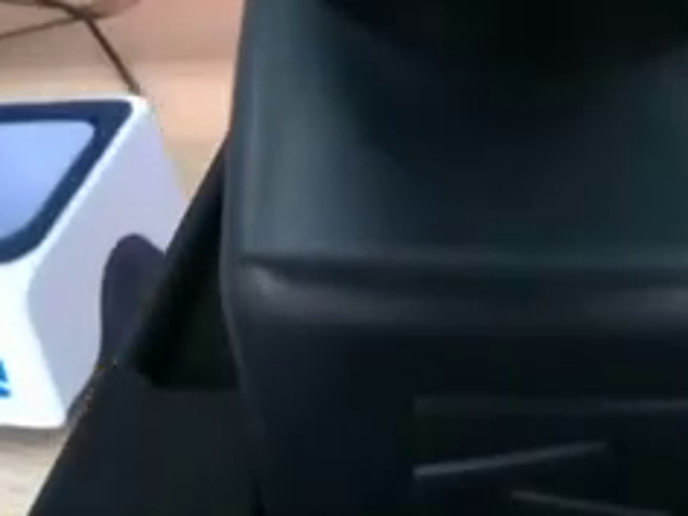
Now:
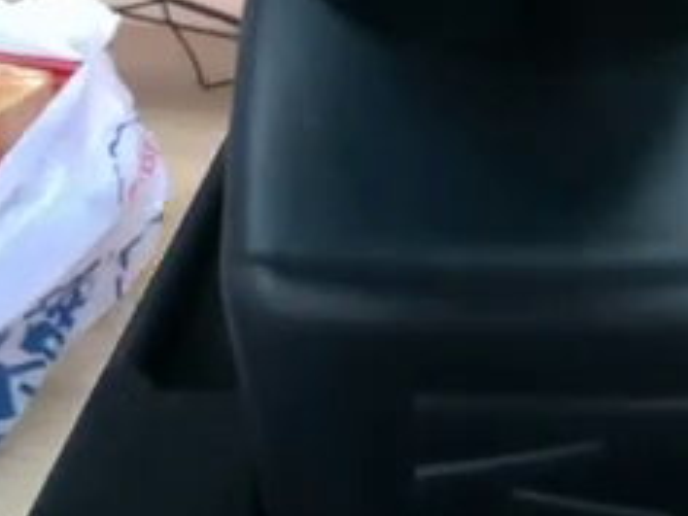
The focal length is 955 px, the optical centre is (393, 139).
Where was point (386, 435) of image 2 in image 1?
on the gripper
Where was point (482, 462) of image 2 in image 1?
on the gripper
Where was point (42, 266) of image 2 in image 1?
out of view
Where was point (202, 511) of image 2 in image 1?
on the gripper
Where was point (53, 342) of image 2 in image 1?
out of view
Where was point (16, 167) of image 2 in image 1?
out of view
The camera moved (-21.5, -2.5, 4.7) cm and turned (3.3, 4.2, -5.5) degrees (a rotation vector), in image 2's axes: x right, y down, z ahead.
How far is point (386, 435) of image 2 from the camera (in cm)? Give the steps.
Same point in image 1: it moves with the camera, so can't triangulate
Estimated depth ≈ 5.6 cm
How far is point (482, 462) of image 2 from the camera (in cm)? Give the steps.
Same point in image 1: it moves with the camera, so can't triangulate
Estimated depth ≈ 5.8 cm
